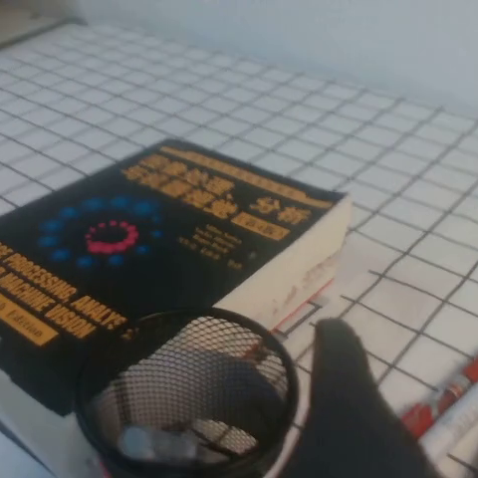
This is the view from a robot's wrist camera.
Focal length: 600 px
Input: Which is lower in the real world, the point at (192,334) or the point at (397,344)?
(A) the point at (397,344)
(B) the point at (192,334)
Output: A
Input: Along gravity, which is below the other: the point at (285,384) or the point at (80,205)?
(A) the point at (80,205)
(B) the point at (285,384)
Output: A
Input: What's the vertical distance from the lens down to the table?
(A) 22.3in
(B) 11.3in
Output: B
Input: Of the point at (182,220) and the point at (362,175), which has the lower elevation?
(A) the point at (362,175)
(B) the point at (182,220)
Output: A
